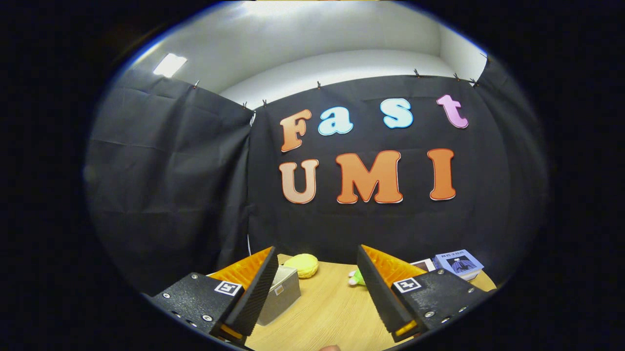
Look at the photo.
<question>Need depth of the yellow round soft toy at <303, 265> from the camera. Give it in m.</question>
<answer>0.602 meters.</answer>
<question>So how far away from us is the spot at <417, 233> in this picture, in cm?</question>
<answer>67.0 centimeters.</answer>
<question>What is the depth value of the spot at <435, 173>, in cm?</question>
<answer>67.4 centimeters.</answer>
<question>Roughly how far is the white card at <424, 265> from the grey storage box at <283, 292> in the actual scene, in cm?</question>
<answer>56.6 centimeters.</answer>
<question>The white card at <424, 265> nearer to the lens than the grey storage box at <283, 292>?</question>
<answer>Nope.</answer>
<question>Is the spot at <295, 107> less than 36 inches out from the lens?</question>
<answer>Nope.</answer>
